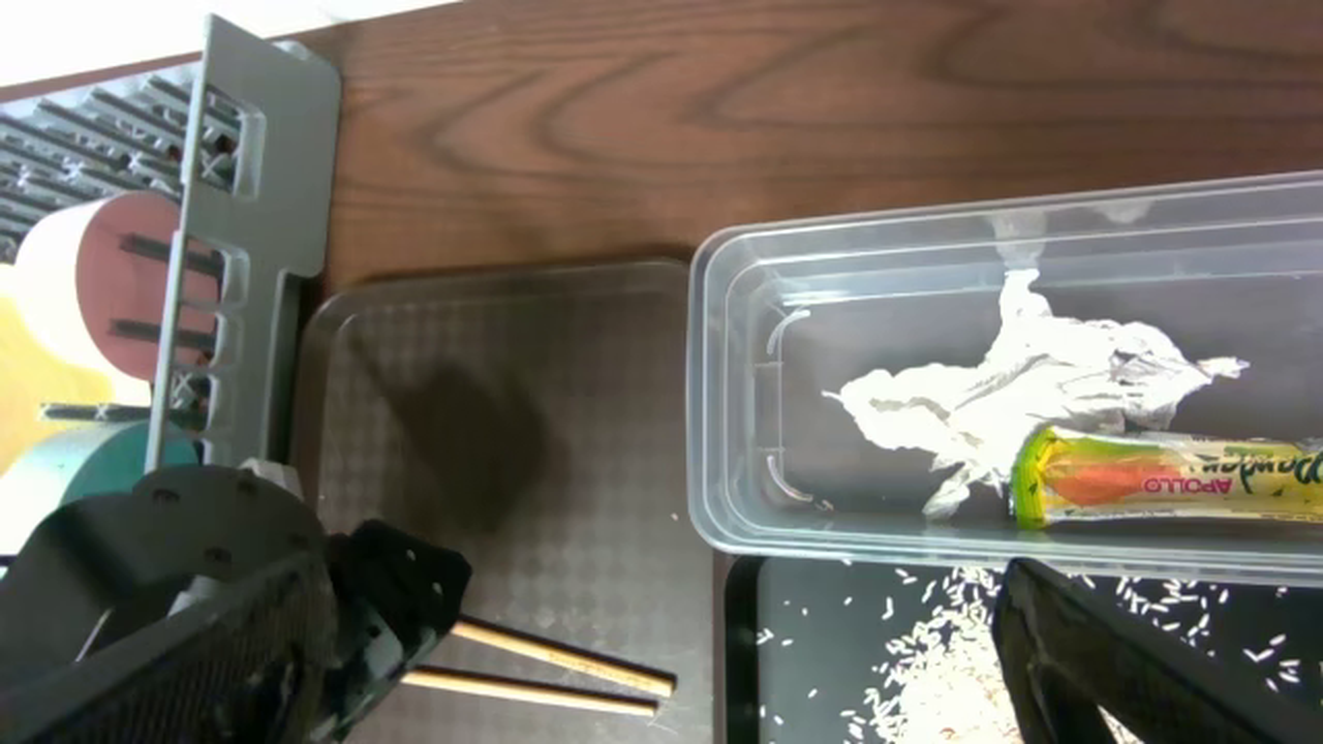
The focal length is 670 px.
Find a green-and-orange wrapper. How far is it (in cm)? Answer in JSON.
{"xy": [1090, 476], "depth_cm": 28.6}
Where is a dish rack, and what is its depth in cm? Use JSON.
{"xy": [209, 131], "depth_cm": 40.9}
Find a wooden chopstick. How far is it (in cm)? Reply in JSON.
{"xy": [466, 683], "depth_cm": 39.3}
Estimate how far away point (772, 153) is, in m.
0.387
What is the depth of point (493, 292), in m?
0.427
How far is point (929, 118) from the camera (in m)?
0.363
